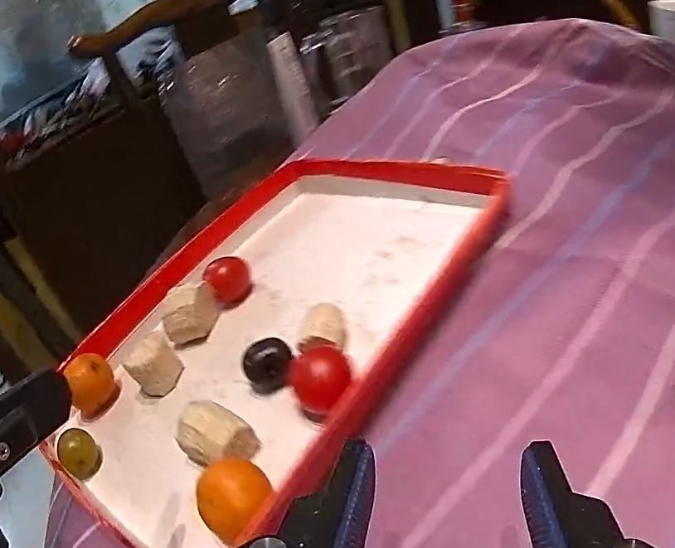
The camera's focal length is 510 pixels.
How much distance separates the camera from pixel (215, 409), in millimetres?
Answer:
230 mm
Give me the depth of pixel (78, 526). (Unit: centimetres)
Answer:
23.0 cm
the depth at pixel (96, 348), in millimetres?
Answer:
321 mm
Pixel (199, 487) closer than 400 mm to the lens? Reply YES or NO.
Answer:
YES
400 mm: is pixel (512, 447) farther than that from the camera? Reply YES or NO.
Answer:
NO
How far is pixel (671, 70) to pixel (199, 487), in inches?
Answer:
21.3 in
